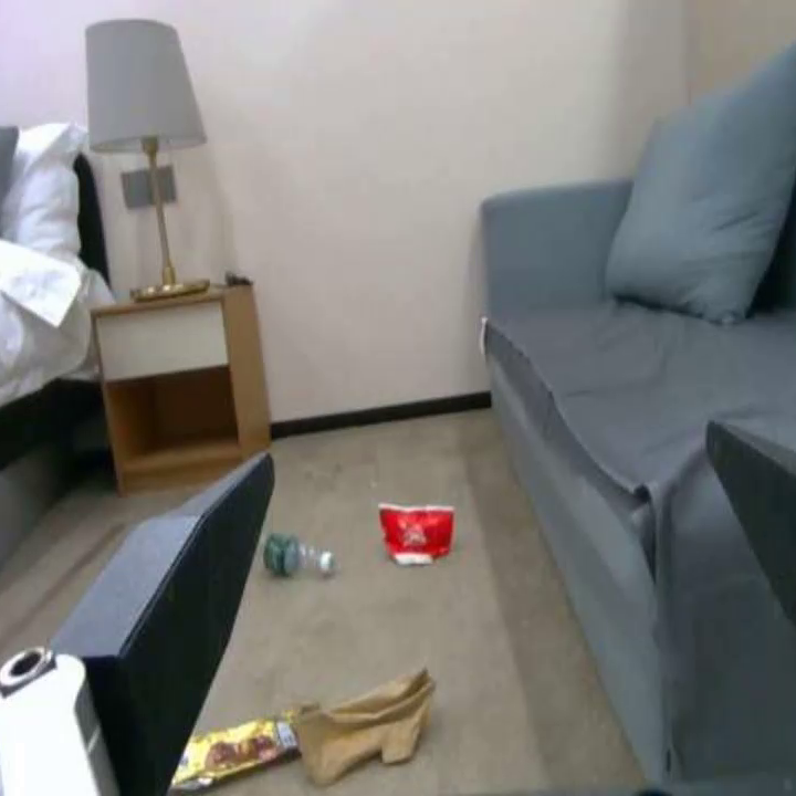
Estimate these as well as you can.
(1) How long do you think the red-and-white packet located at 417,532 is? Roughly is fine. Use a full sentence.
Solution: The estimate for the length of the red-and-white packet located at 417,532 is 14 cm.
